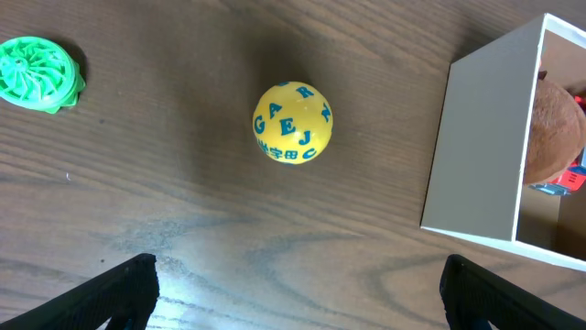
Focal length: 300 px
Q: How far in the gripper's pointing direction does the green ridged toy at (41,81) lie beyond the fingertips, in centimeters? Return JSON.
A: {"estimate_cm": 14.4}
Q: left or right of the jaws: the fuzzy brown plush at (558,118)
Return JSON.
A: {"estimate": "right"}
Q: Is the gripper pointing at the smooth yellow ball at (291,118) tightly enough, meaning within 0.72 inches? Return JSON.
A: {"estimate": true}
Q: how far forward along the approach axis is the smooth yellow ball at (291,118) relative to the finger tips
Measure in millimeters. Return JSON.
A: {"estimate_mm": 137}
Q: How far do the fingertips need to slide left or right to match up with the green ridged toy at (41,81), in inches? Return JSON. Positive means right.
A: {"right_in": -7.1}
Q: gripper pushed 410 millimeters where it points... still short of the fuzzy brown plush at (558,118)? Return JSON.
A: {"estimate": false}
